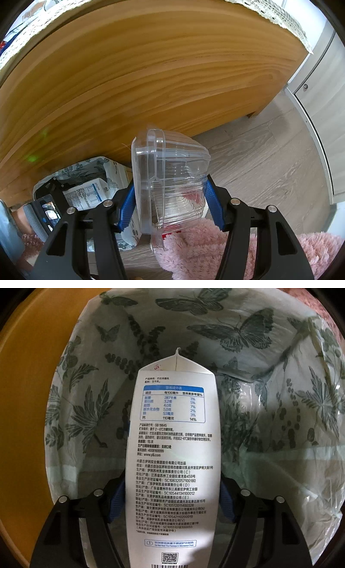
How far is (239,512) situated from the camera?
0.192 feet

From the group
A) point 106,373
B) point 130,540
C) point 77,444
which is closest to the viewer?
point 130,540

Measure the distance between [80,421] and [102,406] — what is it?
0.03 metres

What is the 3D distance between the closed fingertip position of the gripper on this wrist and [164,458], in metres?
0.05

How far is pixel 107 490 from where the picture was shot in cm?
7.8

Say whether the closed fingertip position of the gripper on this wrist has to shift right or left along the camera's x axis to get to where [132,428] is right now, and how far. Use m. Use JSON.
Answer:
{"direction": "left", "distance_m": 0.028}

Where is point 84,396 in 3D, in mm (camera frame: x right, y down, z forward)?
(-76, -32, 96)

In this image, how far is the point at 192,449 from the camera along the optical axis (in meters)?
0.09

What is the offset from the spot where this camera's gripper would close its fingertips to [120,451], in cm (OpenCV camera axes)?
(-5.9, -1.3, 1.6)

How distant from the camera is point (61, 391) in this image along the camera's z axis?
0.239ft

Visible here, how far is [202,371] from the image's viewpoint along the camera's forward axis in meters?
0.10

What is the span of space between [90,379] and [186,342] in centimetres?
14.4

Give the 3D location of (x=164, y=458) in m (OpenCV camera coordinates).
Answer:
(-0.005, 0.017, 0.089)

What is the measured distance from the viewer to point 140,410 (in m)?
0.10

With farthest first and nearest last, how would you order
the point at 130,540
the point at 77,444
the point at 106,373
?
the point at 106,373 > the point at 77,444 > the point at 130,540

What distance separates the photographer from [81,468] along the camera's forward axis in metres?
0.10

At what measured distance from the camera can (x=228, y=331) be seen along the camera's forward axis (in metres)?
0.13

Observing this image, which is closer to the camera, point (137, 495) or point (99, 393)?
point (137, 495)

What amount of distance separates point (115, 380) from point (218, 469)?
0.437 feet

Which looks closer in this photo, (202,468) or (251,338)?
(202,468)

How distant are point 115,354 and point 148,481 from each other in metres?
0.14

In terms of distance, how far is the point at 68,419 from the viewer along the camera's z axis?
82 millimetres

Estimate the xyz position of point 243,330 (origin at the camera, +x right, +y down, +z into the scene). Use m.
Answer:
(0.093, -0.132, 0.114)

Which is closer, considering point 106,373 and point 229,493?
point 229,493

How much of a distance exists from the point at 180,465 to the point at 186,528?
4.5 centimetres

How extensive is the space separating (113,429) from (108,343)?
9.7 cm

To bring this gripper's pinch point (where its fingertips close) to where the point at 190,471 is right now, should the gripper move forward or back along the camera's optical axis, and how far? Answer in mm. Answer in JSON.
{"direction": "back", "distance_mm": 45}
